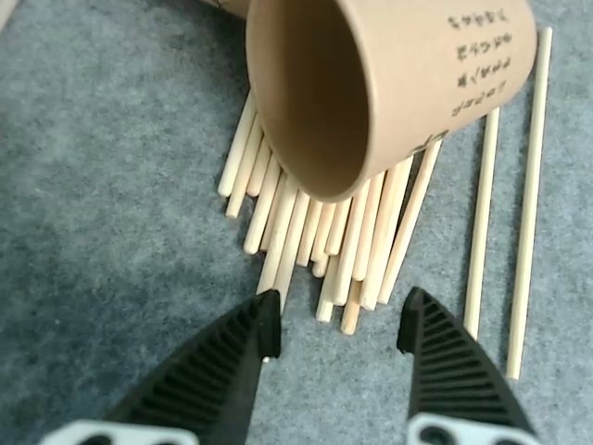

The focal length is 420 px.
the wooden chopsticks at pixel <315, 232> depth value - 0.167 m
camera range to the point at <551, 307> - 0.192 m
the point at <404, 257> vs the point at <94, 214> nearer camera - The point at <94, 214>
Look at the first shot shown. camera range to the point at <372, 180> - 0.180 m
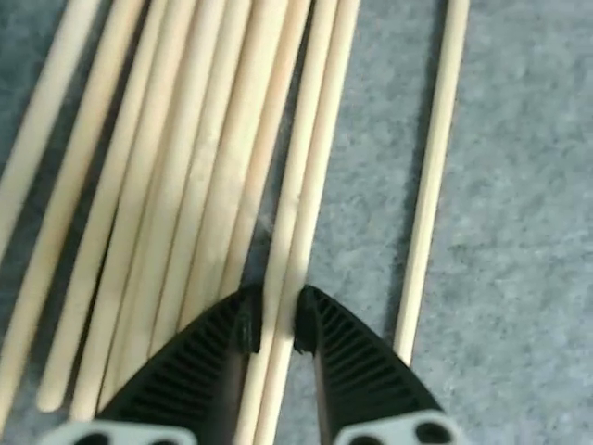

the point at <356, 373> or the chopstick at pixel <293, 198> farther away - The chopstick at pixel <293, 198>
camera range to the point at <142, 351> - 0.134 m
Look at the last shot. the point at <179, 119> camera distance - 0.128 m
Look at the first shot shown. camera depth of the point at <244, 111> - 0.179 m
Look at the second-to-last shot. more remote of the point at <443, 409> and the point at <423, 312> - The point at <423, 312>
